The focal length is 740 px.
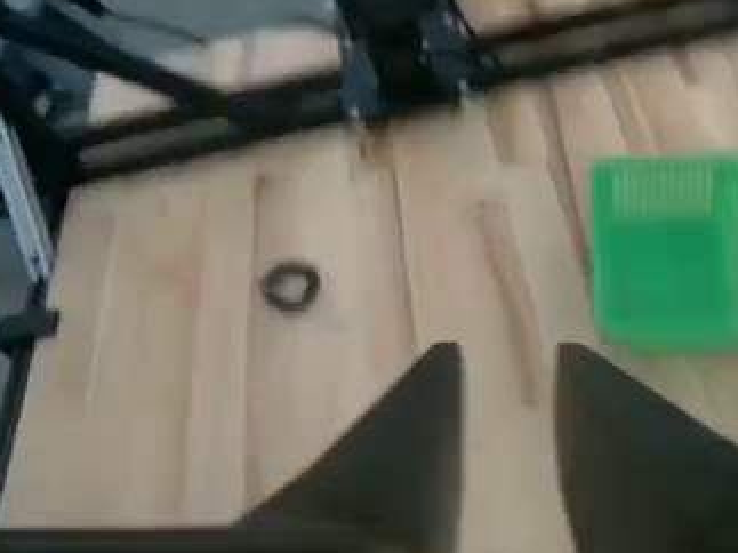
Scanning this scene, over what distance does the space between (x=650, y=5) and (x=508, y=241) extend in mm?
309

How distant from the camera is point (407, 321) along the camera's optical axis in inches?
23.32

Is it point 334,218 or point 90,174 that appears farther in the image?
point 90,174

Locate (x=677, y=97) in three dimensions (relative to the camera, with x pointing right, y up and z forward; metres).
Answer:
(0.284, 0.165, 0.649)

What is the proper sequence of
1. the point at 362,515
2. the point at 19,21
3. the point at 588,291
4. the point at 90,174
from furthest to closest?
the point at 90,174, the point at 19,21, the point at 588,291, the point at 362,515

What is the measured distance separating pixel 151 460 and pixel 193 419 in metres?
0.041

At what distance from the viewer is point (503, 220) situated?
2.043ft

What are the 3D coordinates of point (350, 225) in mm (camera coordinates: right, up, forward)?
(-14, 46, 664)

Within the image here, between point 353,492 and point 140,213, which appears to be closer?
point 353,492

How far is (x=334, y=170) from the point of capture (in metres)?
0.708

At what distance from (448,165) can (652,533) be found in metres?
0.617

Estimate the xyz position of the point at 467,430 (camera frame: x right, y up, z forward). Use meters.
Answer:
(0.071, -0.109, 0.527)

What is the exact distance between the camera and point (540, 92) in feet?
2.289

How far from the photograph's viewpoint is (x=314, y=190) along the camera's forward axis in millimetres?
699

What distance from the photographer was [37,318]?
690 millimetres

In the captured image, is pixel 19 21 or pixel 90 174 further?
pixel 90 174

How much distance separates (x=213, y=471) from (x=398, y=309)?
18.5 cm

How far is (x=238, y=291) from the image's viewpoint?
655 mm

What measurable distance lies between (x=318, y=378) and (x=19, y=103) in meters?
0.388

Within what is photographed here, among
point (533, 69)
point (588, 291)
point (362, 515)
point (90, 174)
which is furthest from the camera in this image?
point (90, 174)

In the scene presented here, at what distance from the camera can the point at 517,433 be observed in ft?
1.691

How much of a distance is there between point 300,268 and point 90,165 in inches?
11.25

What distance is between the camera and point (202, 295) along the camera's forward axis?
0.662 meters
